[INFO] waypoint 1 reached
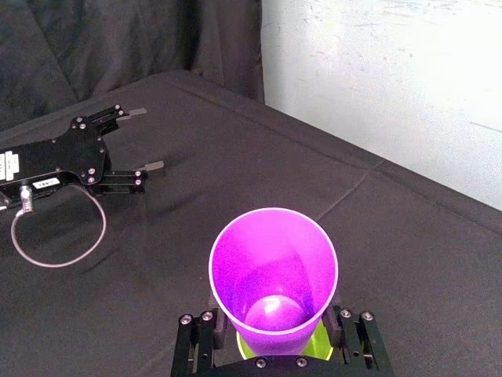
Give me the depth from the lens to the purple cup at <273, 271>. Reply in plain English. The scene depth at the purple cup at <273, 271> is 18.9 centimeters.
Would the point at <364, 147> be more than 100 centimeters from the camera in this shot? no
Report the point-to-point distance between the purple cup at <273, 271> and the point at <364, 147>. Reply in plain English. As the crow flies, the purple cup at <273, 271> to the point at <364, 147> is 70.2 centimeters.
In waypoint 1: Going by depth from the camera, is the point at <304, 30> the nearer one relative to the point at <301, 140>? no
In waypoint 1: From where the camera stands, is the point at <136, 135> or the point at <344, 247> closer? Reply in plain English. Weighing the point at <136, 135> against the point at <344, 247> for camera distance, the nearer is the point at <344, 247>.
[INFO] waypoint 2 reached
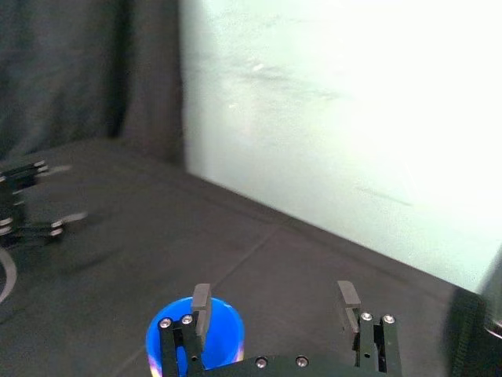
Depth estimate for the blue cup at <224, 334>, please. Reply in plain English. In this image, the depth of the blue cup at <224, 334> is roughly 23.7 centimeters.
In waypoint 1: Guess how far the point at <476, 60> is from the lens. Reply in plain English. Relative to the camera, the point at <476, 60> sits at a depth of 52.7 centimeters.
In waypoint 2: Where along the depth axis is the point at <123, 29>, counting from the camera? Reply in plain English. The point at <123, 29> sits 75.1 centimeters from the camera.
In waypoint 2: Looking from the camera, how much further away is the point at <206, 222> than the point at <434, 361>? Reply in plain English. The extra depth of the point at <206, 222> over the point at <434, 361> is 19.3 centimeters.
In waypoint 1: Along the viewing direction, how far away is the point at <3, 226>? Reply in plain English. The scene depth at the point at <3, 226> is 41.3 centimeters.
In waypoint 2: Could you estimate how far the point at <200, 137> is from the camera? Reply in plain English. The scene depth at the point at <200, 137> is 99.3 centimeters.
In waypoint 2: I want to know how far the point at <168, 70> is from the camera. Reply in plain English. The camera is separated from the point at <168, 70> by 80.4 centimeters.
